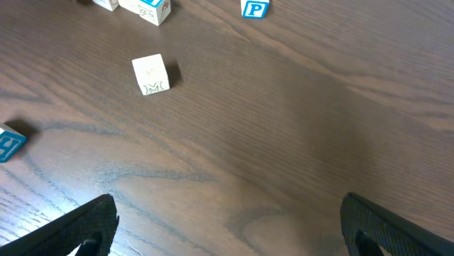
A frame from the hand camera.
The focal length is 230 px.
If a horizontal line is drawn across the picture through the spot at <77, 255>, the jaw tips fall above it.
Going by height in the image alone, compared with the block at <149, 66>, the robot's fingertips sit lower.
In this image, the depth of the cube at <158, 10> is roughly 0.268 m.
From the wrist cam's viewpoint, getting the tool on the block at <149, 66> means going up.
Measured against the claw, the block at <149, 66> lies left.
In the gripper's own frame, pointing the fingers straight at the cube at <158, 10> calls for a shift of 0.079 m left and 0.084 m up.
